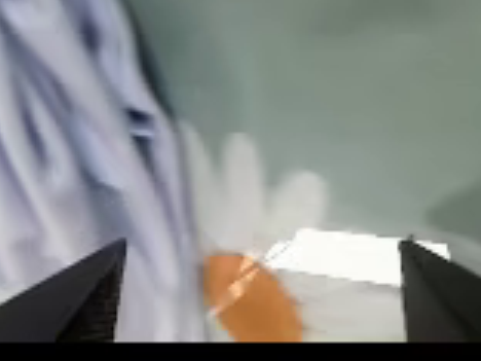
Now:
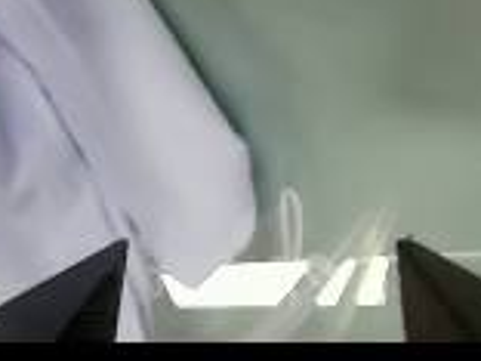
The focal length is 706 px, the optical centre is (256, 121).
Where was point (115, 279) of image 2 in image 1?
on the gripper
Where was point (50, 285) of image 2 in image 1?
on the gripper
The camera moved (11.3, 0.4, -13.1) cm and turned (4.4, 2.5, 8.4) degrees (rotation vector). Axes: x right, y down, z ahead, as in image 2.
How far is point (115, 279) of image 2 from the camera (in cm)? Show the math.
Same point in image 1: it moves with the camera, so can't triangulate
Depth ≈ 18.1 cm
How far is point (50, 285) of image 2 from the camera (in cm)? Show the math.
Same point in image 1: it moves with the camera, so can't triangulate
Depth ≈ 15.9 cm
